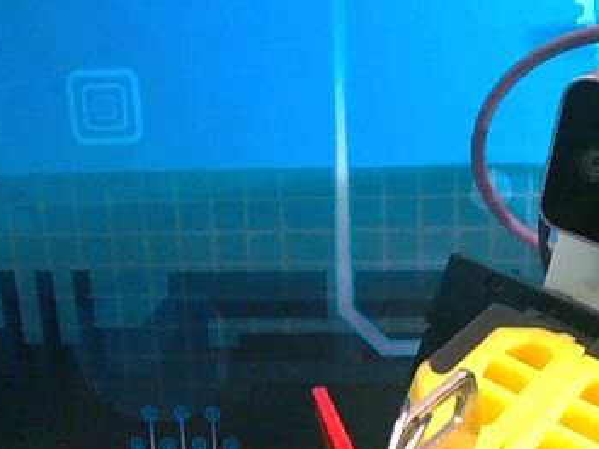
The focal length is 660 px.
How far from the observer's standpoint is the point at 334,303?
2.334 ft

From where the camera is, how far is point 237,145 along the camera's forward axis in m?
0.70

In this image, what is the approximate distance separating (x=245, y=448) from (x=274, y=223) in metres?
0.27

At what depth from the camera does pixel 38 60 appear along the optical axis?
709mm

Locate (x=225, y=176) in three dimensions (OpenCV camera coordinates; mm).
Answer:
(-76, -50, 704)

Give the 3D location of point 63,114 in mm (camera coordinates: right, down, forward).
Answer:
(-243, -113, 716)

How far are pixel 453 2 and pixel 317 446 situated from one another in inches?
19.46

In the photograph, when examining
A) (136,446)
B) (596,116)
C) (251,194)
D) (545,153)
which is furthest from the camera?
(136,446)

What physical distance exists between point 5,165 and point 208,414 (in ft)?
1.14

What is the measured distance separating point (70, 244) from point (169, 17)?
10.33 inches

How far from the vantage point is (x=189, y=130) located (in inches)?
27.57

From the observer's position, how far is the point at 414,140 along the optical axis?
67.0 centimetres

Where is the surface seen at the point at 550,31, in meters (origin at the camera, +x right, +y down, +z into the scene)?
(0.243, -0.187, 0.634)

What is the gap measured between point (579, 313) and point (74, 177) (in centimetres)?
64.4

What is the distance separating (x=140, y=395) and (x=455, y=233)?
39.9 centimetres

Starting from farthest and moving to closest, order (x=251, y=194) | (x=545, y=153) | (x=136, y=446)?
1. (x=136, y=446)
2. (x=251, y=194)
3. (x=545, y=153)

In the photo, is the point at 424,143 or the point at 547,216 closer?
the point at 547,216

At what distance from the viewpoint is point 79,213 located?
0.73m

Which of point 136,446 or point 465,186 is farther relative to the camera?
point 136,446

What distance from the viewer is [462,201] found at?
67.4cm

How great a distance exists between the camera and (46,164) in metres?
0.73

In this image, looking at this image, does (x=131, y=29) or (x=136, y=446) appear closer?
(x=131, y=29)

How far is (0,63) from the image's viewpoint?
71.6 cm
